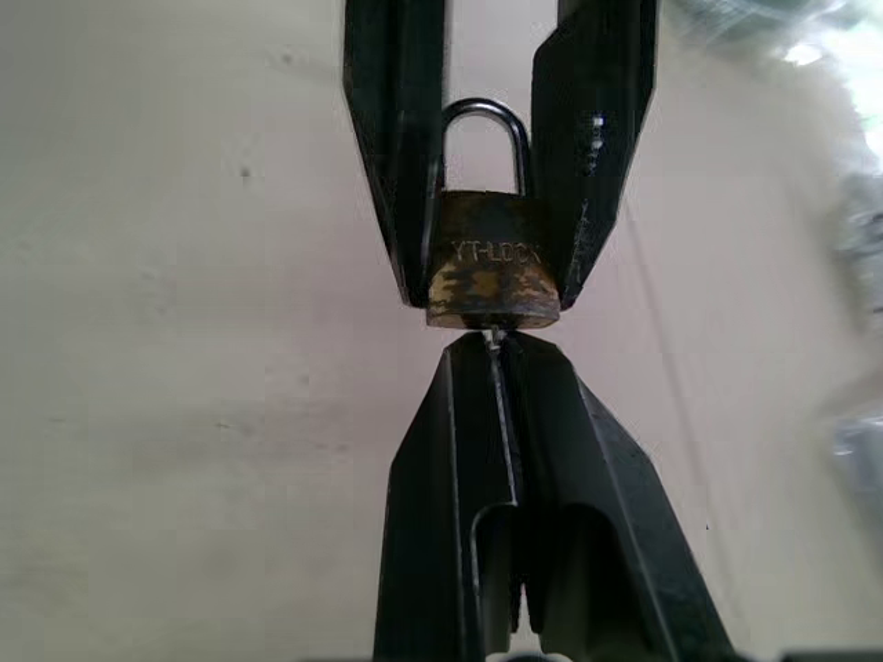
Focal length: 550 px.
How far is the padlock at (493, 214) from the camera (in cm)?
9.5
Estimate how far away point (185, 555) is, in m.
0.132
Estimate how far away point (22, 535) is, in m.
0.120
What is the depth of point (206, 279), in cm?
16.4
